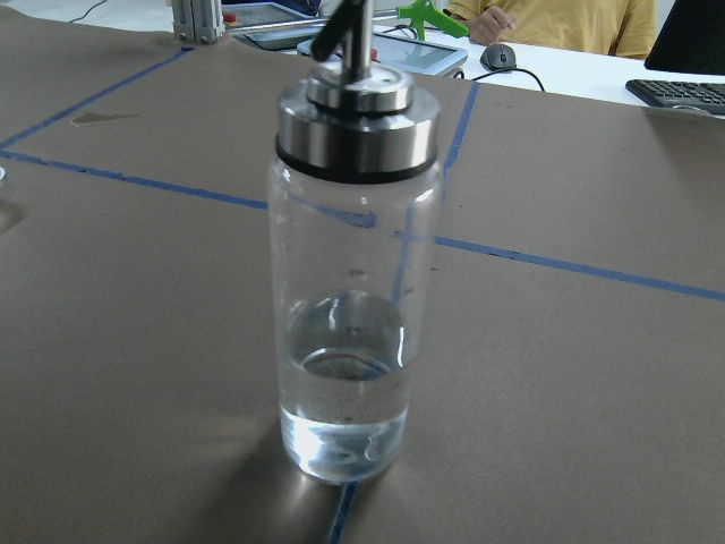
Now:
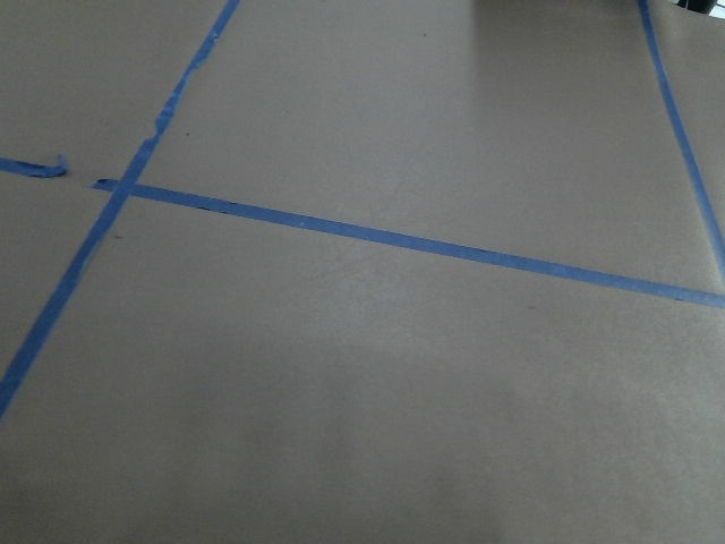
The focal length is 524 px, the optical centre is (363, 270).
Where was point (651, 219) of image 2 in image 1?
out of view
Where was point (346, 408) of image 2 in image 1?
[677, 406]
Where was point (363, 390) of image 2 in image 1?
[686, 393]
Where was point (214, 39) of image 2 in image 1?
[457, 148]
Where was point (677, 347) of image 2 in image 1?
out of view
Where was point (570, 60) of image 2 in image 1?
out of view
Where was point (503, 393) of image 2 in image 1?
out of view
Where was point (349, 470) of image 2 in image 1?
[702, 454]
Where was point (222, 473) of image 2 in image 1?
[587, 444]
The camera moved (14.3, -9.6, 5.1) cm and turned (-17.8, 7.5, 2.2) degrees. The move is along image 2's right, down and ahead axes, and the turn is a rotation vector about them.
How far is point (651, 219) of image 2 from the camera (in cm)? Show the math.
Match in image 1: out of view, so can't triangulate
Depth ≈ 37.9 cm
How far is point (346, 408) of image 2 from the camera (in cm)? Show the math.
Match in image 1: (677, 406)
Lens distortion: small
Corrected for the turn = (677, 406) rotated by (17.8, -7.5, -2.2) degrees = (585, 227)
Shift in x = 585 - 346 = 239 px
Pixels from centre = 585 - 363 = 222 px
Depth = (focal length · move right - pixels from centre · move ahead) / shift = (524 · 14.3 - 222 · 5.1) / 239 = (7493.2 - 1132.2) / 239 = 6361 / 239 = 26.6 cm
